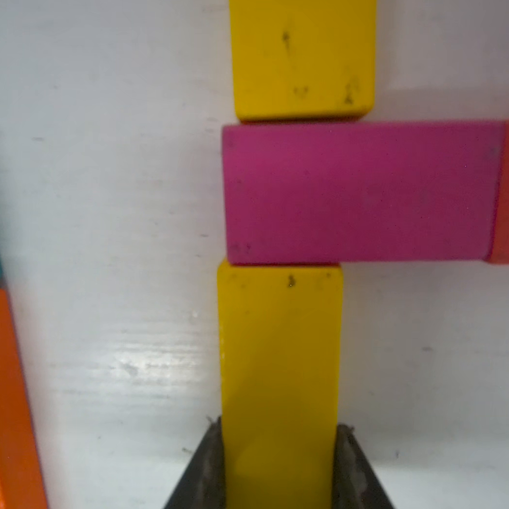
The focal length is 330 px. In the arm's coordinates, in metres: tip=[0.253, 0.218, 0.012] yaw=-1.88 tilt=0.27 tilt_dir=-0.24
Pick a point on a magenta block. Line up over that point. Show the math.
Magenta block: at (335, 193)
Going straight down, the gripper lands at: (287, 446)
Offset right in the image ≈ 0.009 m
Offset up in the image ≈ 0.067 m
Image right, in the arm's axes = (cos(yaw), sin(yaw)) = (cos(-1.88), sin(-1.88)) = (-0.304, -0.953)
Image up, in the arm's axes = (-sin(yaw), cos(yaw)) = (0.953, -0.304)
Move = offset right × image right + offset up × image up = 0.009 × (-0.304, -0.953) + 0.067 × (0.953, -0.304) = (0.061, -0.029) m
New position = tip + move = (0.253, 0.218) + (0.061, -0.029) = (0.314, 0.189) m
Distance to move = √(0.061² + (-0.029)²) = 0.068 m
Lined up to begin with (within 0.02 m)? 0.068 ≥ 0.02, so no
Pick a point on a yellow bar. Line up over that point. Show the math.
Yellow bar: at (279, 304)
Going straight down, the gripper lands at: (287, 446)
Offset right in the image ≈ -0.003 m
Offset up in the image ≈ 0.042 m
Image right, in the arm's axes = (cos(yaw), sin(yaw)) = (cos(-1.88), sin(-1.88)) = (-0.304, -0.953)
Image up, in the arm's axes = (-sin(yaw), cos(yaw)) = (0.953, -0.304)
Move = offset right × image right + offset up × image up = -0.003 × (-0.304, -0.953) + 0.042 × (0.953, -0.304) = (0.041, -0.010) m
New position = tip + move = (0.253, 0.218) + (0.041, -0.010) = (0.294, 0.208) m
Distance to move = √(0.041² + (-0.010)²) = 0.042 m
Lined up to begin with (within 0.02 m)? 0.042 ≥ 0.02, so no
